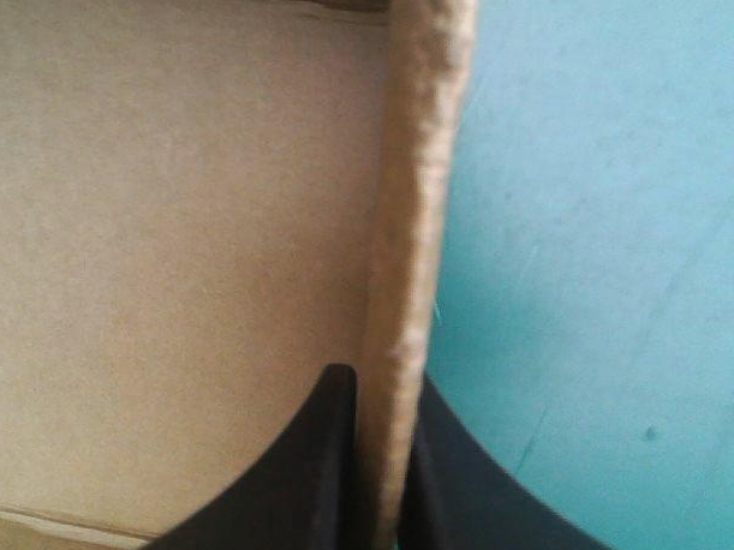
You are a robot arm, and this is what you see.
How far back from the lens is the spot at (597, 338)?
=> ~18.3 cm
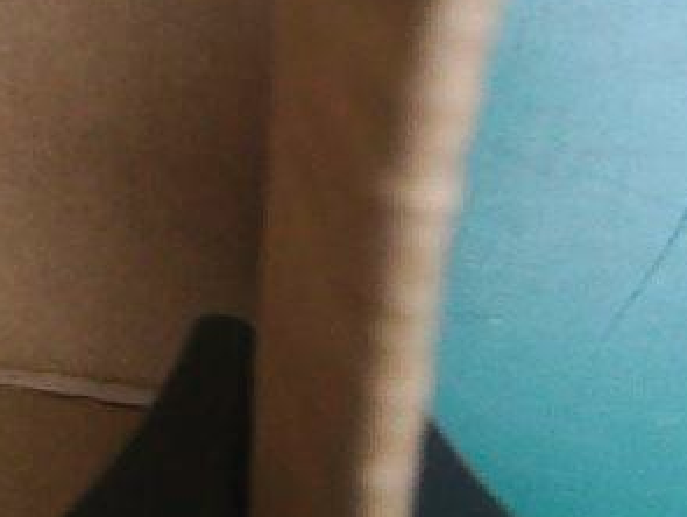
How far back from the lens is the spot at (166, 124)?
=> ~17.2 cm
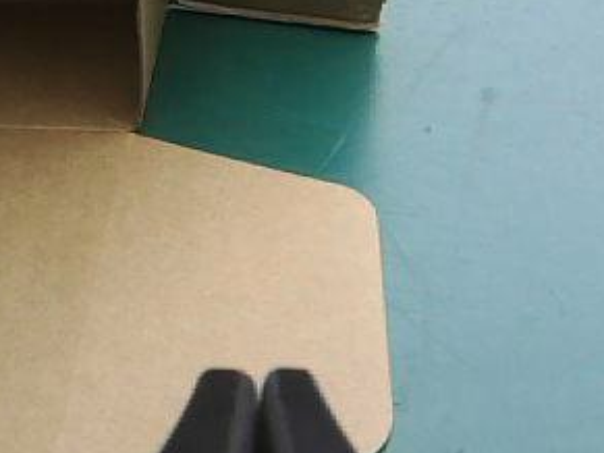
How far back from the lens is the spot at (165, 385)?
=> ~31.8 cm
